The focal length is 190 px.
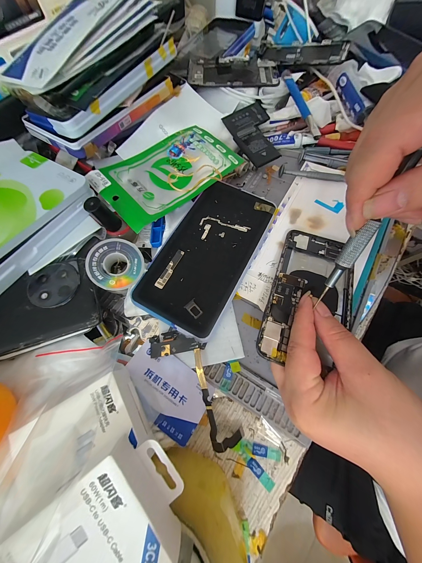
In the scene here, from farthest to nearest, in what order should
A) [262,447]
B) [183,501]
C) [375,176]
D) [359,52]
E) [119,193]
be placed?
[359,52] > [119,193] > [262,447] > [183,501] > [375,176]

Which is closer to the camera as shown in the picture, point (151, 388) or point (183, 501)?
point (183, 501)

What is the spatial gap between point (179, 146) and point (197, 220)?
4.44 inches

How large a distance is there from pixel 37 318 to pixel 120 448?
134 millimetres

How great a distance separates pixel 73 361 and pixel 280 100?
1.472ft

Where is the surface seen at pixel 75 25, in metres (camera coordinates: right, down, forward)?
(-0.142, -0.268, 0.204)

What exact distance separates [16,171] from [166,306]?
21.3 cm

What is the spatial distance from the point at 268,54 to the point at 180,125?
0.225 metres

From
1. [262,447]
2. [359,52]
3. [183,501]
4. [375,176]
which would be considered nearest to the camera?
[375,176]

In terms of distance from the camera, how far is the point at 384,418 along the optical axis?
0.118 meters

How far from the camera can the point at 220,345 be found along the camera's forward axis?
0.662ft

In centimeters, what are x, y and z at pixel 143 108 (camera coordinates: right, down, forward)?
(-9.0, -23.2, 26.0)

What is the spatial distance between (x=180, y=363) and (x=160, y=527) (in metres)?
0.103

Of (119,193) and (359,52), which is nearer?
(119,193)

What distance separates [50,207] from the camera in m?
0.182

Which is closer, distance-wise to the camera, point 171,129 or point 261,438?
point 261,438

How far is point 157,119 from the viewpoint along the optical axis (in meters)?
0.269

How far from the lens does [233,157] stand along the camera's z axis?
0.876ft

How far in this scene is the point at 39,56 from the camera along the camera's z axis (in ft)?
0.652

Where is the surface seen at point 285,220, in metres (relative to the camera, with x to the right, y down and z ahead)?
(0.096, -0.078, 0.251)

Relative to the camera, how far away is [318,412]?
0.128 m

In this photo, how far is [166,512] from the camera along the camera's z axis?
0.124 metres

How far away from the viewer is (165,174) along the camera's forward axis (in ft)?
0.831
